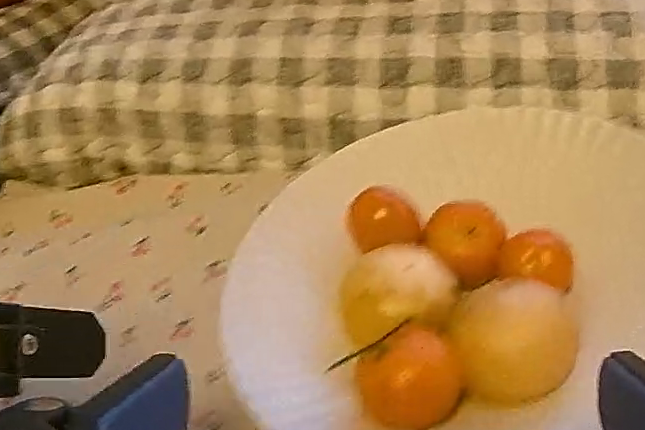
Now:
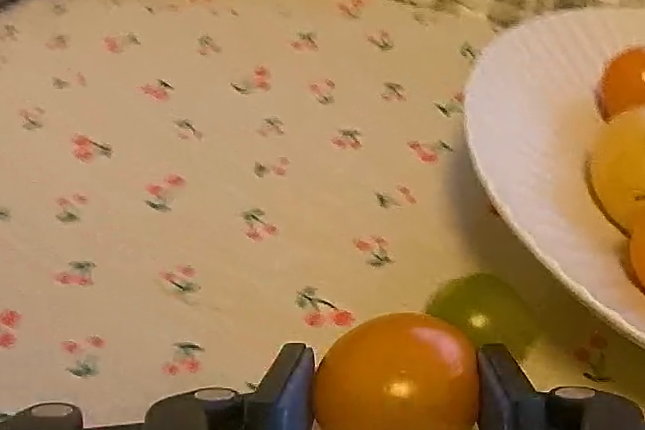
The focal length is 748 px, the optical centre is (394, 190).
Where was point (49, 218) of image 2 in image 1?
out of view
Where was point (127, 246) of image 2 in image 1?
out of view
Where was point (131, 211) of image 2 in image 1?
out of view
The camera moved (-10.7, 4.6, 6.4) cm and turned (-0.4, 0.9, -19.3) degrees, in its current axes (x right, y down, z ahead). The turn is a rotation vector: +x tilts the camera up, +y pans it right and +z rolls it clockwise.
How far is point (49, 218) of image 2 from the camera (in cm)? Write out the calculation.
Match in image 1: out of view, so can't triangulate
Depth by eye ~ 23.2 cm
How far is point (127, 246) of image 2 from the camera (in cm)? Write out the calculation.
Match in image 1: out of view, so can't triangulate
Depth by eye ~ 22.7 cm
